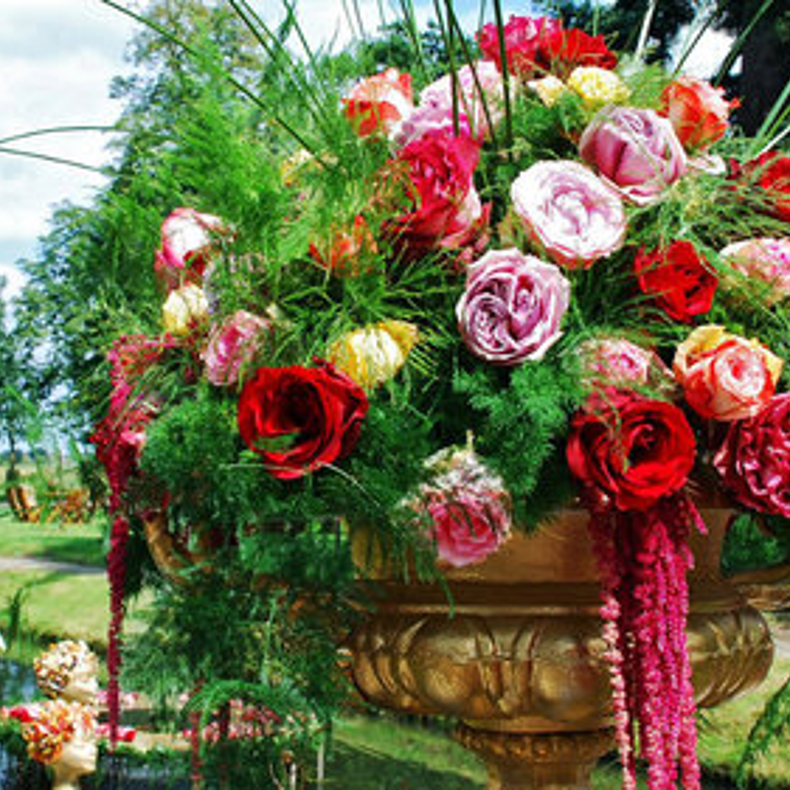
**Work out how far the ornate urn is from the camera's viewpoint. Measure in cm.**
117.0

**What distance is the red rose near 299,417 from the camera at? Measure in cm.**
107.6

**Guess how far the yellow flower near 375,352 is from the lens. Measure in cm.**
110.4

**Compute the depth of the spot at 380,538 in camera coordinates. Measure in cm.**
111.4

**How far into the scene is the spot at 538,586, counting from the camera? Measure in cm.**
118.0

